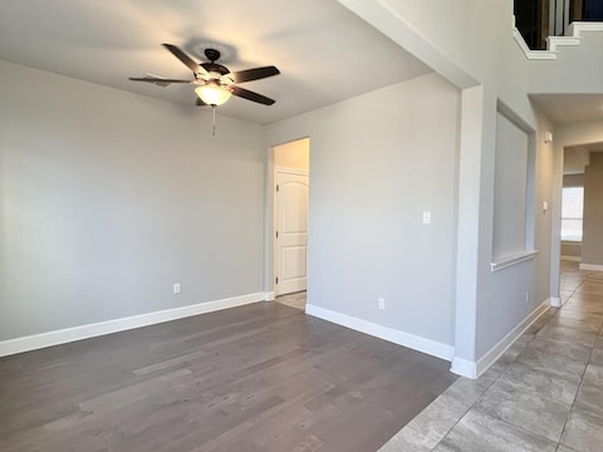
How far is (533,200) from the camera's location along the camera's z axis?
3981mm

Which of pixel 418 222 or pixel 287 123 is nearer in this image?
pixel 418 222

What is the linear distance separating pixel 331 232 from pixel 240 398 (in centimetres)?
224

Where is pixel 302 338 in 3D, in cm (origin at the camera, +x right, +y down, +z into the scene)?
(2, 118, 362)

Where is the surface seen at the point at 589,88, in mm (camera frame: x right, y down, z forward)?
(3070, -1461, 3441)

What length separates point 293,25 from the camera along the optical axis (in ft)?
8.00

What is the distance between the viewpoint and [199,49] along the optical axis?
2855mm

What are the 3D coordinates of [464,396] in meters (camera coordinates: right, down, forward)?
(1.18, 1.22, 2.39)

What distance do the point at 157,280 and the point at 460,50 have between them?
3862mm

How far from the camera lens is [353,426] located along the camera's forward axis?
6.92 feet

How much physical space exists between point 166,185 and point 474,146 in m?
3.39

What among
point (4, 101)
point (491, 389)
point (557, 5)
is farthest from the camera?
point (557, 5)

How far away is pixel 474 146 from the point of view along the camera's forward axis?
2622 millimetres

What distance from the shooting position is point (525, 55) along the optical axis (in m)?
3.49

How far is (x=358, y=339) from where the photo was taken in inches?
141

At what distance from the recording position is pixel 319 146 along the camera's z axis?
431cm

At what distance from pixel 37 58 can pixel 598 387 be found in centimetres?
532

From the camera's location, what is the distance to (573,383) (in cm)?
251

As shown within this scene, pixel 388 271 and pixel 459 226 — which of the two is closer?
pixel 459 226

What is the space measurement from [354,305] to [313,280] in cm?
74

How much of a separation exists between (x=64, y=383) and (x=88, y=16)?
2.68 meters

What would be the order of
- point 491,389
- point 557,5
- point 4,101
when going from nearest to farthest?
point 491,389 < point 4,101 < point 557,5

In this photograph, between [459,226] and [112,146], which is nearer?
[459,226]
